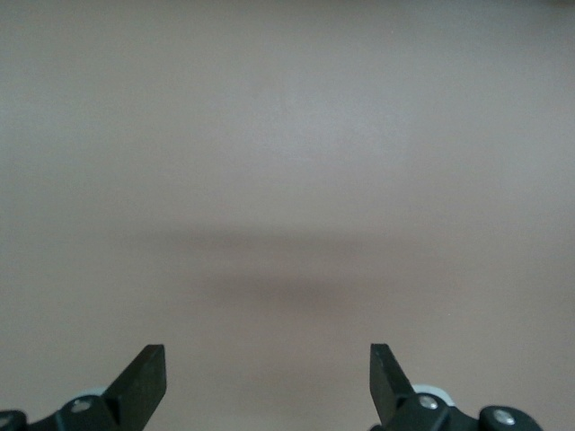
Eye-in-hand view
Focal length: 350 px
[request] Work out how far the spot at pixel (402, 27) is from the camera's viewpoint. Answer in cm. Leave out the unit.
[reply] 51.0
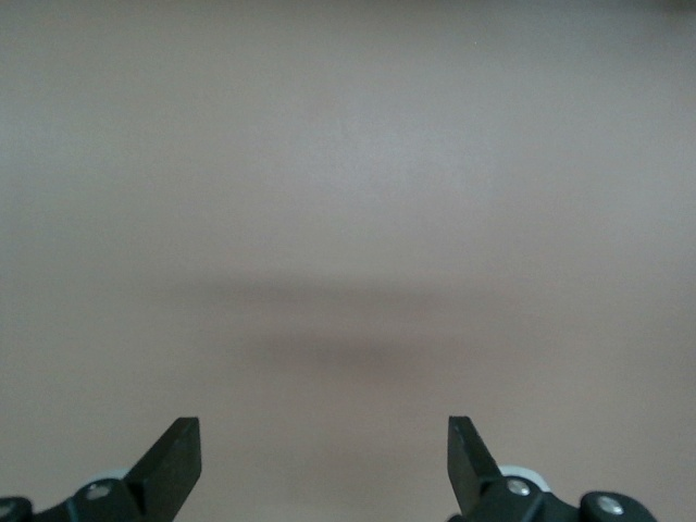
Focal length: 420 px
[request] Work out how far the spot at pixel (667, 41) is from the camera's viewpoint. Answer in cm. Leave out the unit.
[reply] 51.2
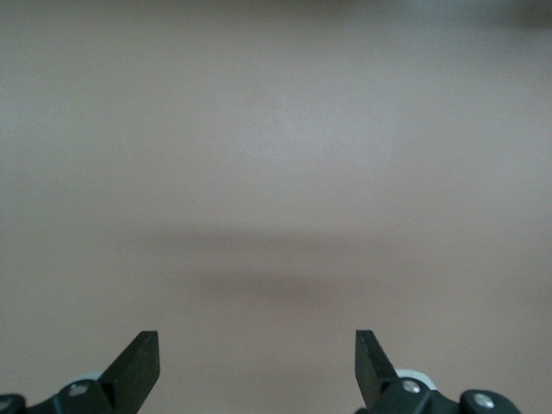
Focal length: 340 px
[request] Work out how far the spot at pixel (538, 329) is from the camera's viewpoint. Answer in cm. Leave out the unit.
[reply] 56.9
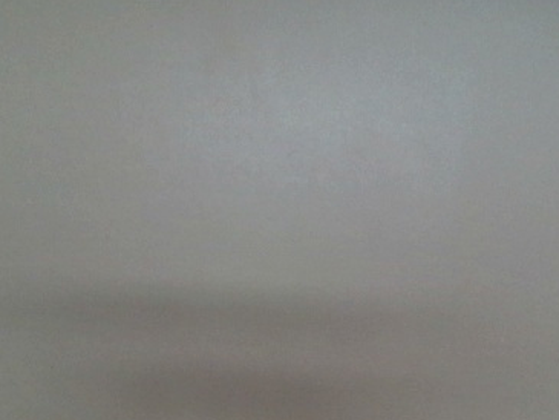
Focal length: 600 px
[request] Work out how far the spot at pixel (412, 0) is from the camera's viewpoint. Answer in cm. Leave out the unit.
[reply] 54.9
